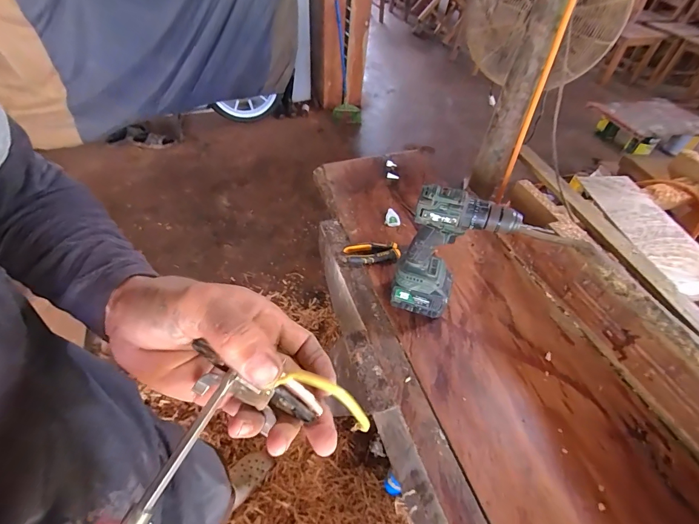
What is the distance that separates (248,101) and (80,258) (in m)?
2.535

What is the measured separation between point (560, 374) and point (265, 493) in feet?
3.040

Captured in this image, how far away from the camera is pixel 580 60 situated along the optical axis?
4.221 feet

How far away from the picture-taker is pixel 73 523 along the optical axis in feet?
0.804

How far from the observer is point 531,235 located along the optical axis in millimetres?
768

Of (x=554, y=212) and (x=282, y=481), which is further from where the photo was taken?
(x=282, y=481)

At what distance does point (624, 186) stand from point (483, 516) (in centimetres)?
109.7

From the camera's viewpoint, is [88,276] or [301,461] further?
[301,461]

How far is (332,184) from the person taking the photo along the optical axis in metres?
0.997

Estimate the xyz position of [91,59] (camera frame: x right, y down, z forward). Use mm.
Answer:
(-1393, -1095, 1913)

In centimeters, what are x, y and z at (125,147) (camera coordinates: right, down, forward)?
(-150.9, -77.0, 238.7)

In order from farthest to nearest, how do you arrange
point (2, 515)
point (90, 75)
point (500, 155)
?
point (90, 75) > point (500, 155) > point (2, 515)

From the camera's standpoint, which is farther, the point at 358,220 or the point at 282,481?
the point at 282,481

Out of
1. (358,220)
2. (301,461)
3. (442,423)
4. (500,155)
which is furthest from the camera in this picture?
(301,461)

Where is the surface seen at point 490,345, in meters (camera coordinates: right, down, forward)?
(0.269, 0.159, 0.673)

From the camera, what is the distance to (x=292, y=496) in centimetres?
106.1

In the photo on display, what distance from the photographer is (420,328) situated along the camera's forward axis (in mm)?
687

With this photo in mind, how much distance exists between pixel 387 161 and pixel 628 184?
0.770 meters

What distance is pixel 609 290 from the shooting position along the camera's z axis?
0.623 metres

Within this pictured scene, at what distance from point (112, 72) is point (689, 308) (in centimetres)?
258.3

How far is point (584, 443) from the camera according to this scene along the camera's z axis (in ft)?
1.831

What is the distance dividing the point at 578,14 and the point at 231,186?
1.810 m

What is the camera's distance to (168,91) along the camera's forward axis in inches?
80.88
